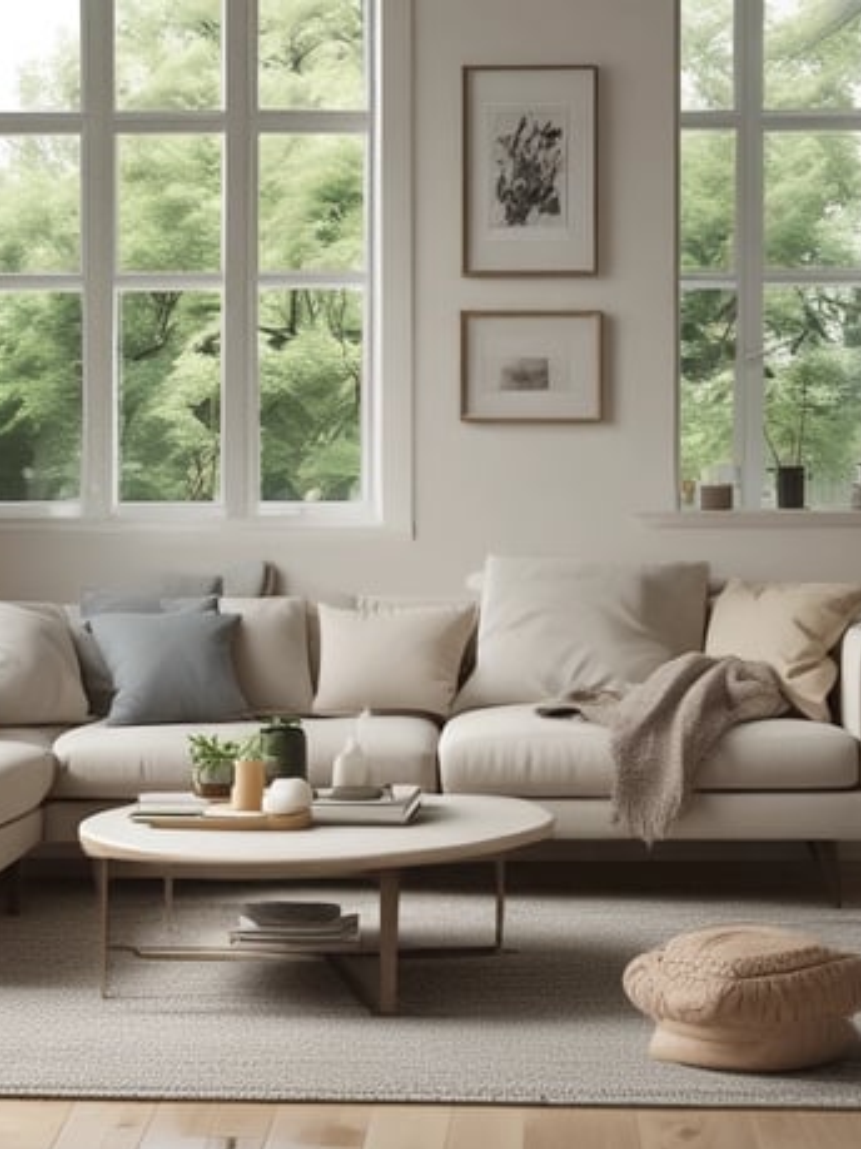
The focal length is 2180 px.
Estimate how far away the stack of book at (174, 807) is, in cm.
486.3
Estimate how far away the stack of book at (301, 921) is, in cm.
480.5
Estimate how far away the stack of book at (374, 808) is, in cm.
482.8
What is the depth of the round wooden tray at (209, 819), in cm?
468.8
